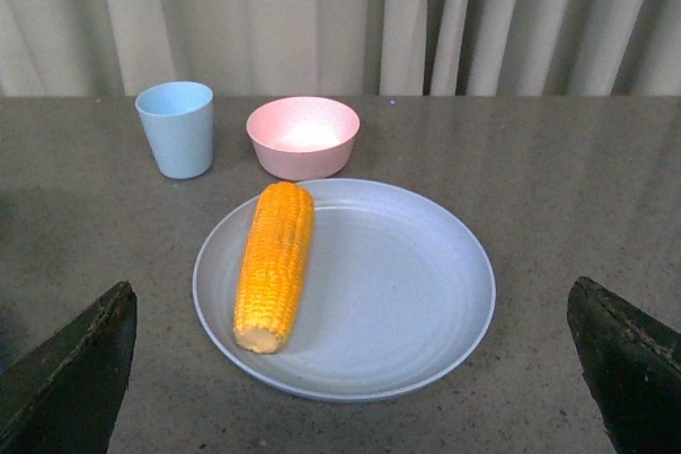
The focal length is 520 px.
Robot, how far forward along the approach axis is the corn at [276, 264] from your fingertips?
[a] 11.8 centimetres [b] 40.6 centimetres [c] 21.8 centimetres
c
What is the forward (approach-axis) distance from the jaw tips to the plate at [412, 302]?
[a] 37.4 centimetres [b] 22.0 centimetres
b
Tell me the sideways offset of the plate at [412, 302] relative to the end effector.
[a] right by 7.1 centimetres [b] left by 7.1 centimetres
a
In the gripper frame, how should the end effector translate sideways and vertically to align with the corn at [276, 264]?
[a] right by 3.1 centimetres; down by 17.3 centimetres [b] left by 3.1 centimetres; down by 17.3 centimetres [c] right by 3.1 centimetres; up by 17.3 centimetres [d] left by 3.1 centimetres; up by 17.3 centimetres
b
